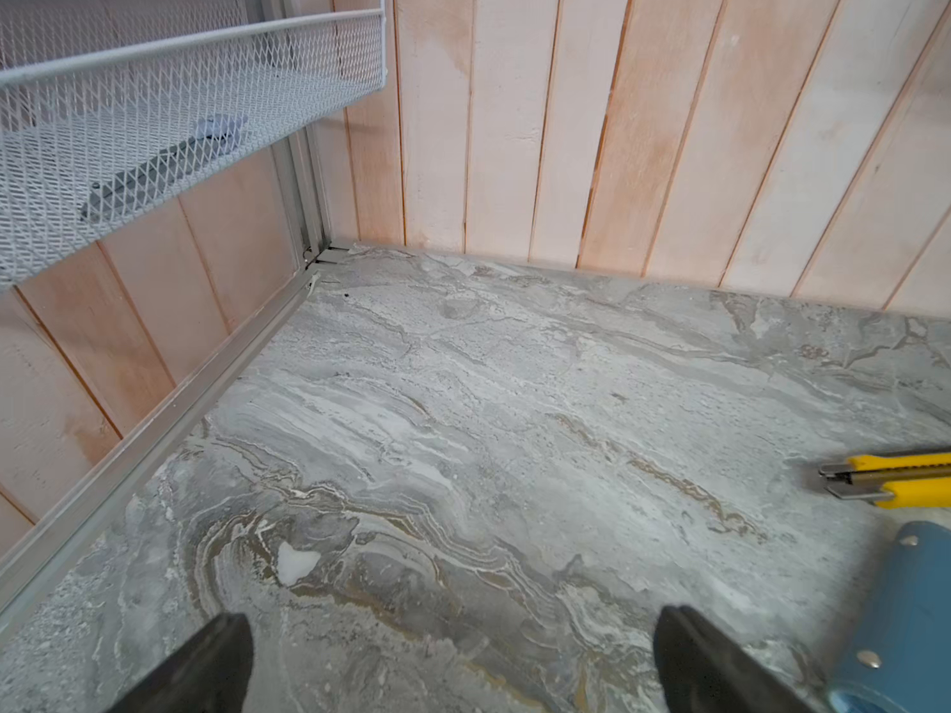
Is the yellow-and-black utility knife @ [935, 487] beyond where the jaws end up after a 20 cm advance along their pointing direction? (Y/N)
N
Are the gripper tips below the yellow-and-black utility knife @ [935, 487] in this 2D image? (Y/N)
Y
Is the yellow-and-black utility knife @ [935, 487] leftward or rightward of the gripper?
right
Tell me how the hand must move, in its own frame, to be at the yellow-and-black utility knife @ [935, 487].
24.4 cm to the right, 5.5 cm down and 10.8 cm forward
